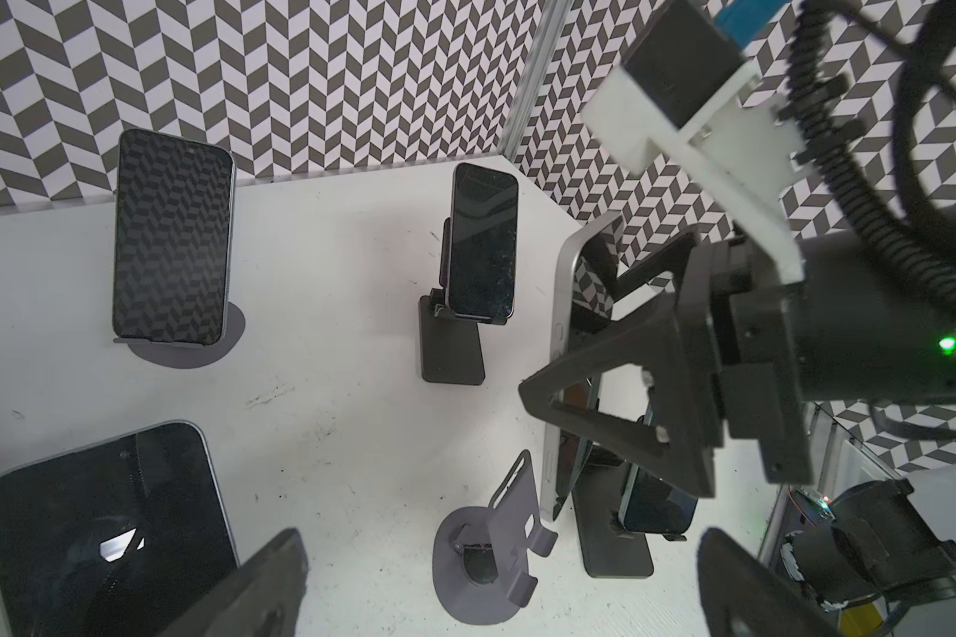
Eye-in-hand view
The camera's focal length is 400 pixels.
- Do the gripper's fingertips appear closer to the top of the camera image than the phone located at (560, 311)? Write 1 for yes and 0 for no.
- 0
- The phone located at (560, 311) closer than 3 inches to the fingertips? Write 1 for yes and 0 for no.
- 0
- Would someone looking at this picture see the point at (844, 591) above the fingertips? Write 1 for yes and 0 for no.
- 0
